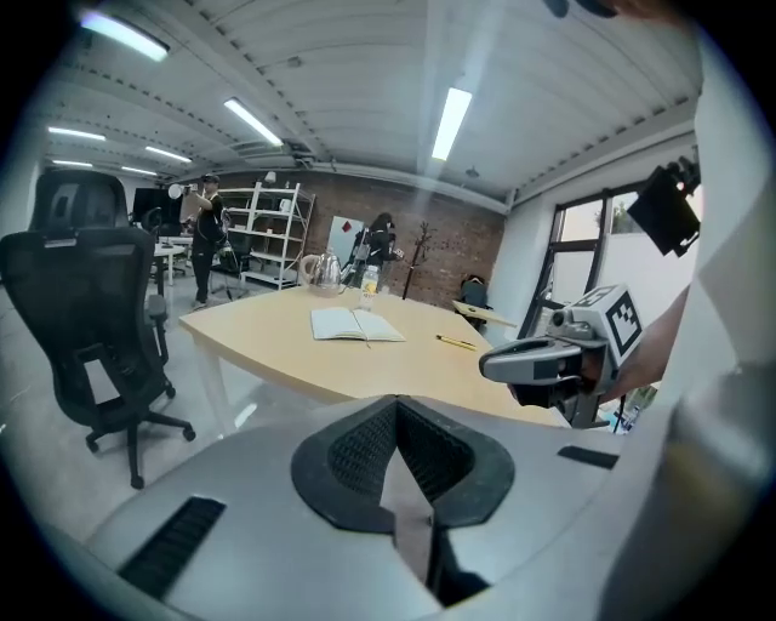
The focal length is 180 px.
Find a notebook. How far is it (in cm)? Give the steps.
Location: (337, 322)
Opposite edges: (311, 322), (390, 325)
Span in pixels = √((390 − 311)² + (325 − 322)²) = 79 px
Actual span ≈ 26.6 cm
Distance from the camera = focal length × actual span ÷ span in pixels = 180 × 26.6 ÷ 79 = 60.6 cm
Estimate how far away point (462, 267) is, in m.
3.282
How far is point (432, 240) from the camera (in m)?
3.211
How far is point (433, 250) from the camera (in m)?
3.254
